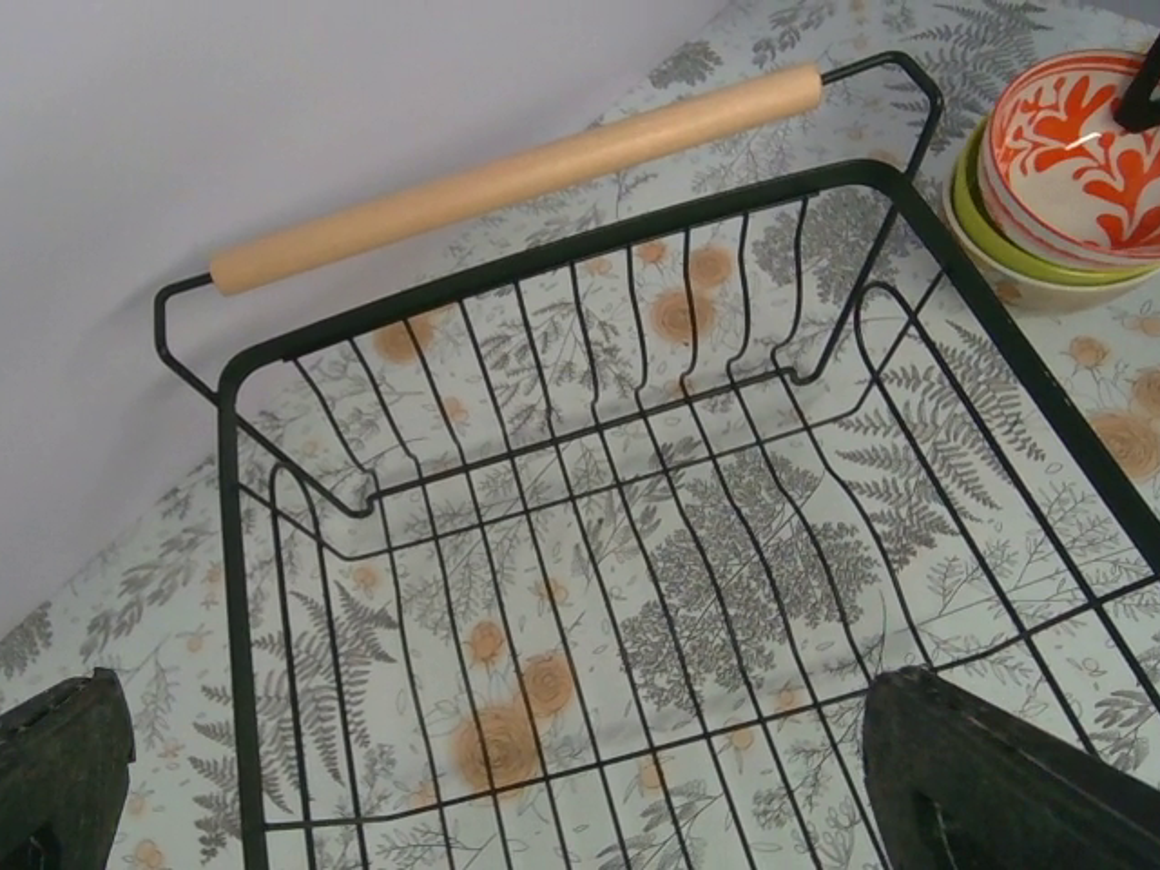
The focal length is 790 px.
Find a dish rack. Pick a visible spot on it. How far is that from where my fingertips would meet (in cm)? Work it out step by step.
Where the fingertips would meet: at (491, 716), depth: about 9.5 cm
Dish rack: at (684, 472), depth: about 44.7 cm
Ahead = object depth - fingertip depth = 44.7 - 9.5 = 35.2 cm
Right of the fingertips: about 11.6 cm
Down from the fingertips: about -1.2 cm
Straight-line distance = sqrt(ahead^2 + right^2 + down^2) = sqrt(35.2^2 + 11.6^2 + (-1.2)^2) = 37.1 cm
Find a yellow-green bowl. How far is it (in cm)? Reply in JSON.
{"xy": [1003, 252], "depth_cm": 40.0}
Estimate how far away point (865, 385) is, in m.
0.449
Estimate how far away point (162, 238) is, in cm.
39.0
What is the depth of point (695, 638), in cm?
40.6
